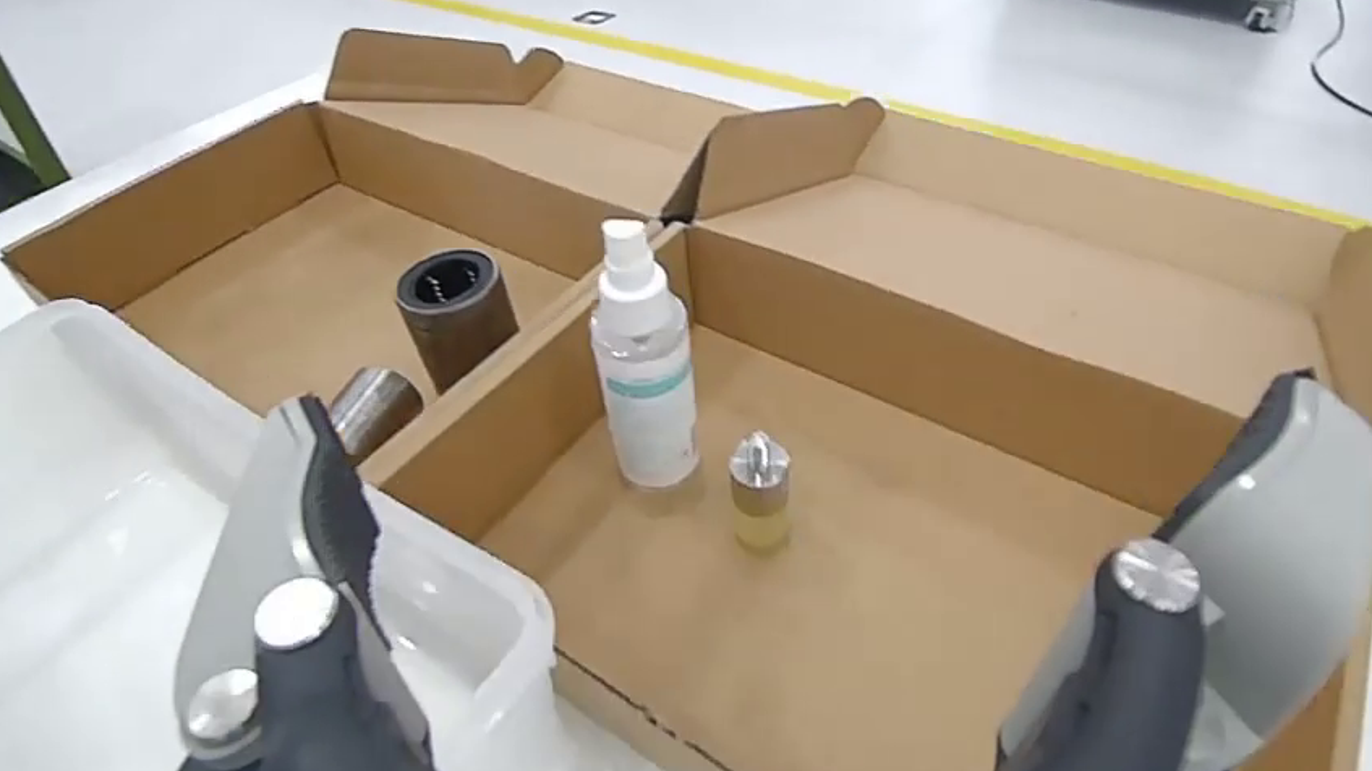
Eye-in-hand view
the small metal cylinder at (374, 407) camera distance	0.35m
the dark cylinder at (457, 318) distance to camera	0.37m
the spray bottle span across	0.04m
the spray bottle camera depth	0.31m
